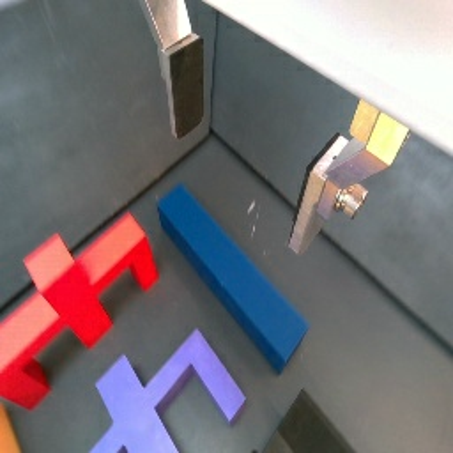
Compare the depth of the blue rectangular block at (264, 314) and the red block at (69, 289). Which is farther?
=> the blue rectangular block
